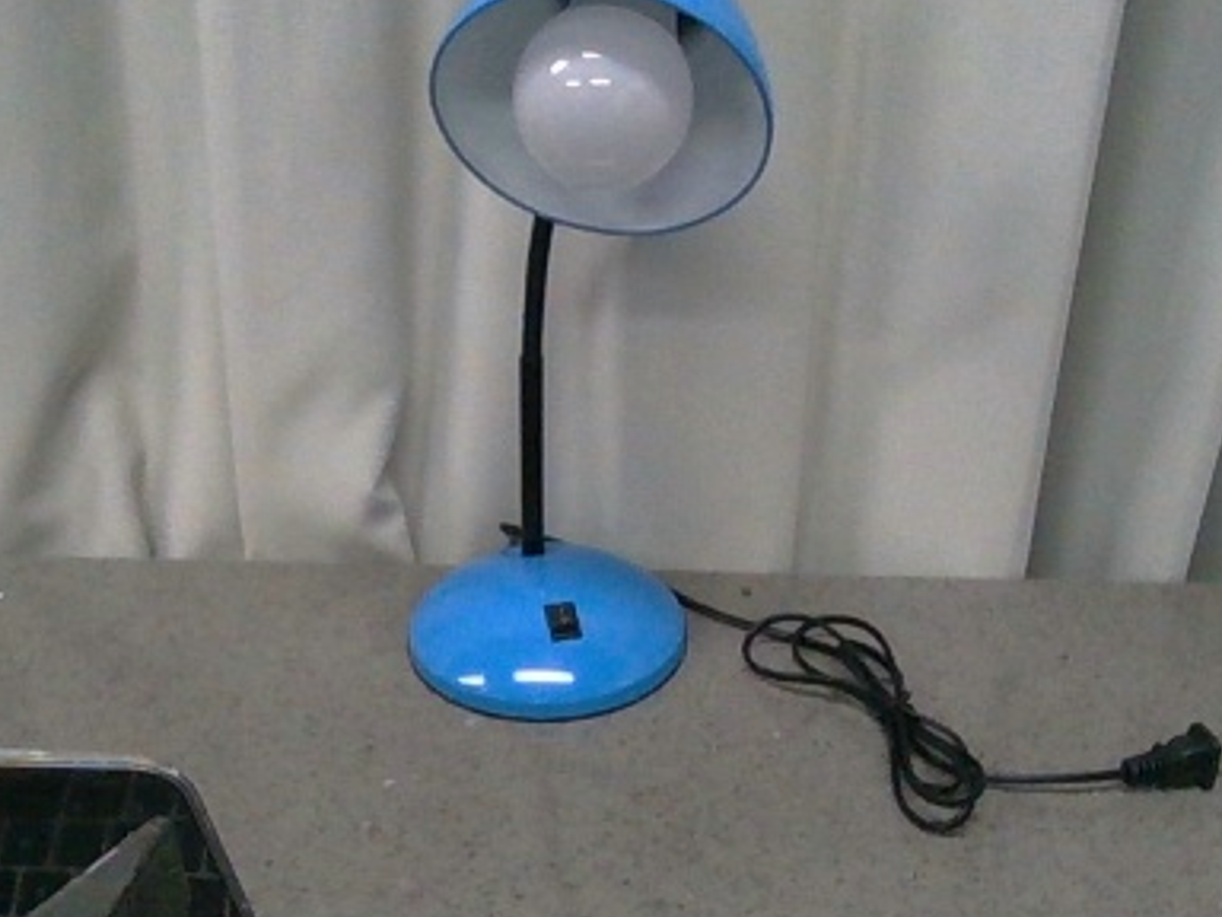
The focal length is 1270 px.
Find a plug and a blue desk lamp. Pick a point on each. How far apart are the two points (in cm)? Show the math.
Plug: at (1172, 762), depth ≈ 53.3 cm
Blue desk lamp: at (599, 78), depth ≈ 41.3 cm
Difference in the image plane ≈ 34.4 cm
Depth difference = 53.3 − 41.3 = 12.0 cm
Distance = √(difference in the image plane² + depth difference²) = √(34.4² + 12.0²) = 36.4 cm
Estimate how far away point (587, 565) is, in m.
0.65
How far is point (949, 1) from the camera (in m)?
0.56
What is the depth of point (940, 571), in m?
0.70
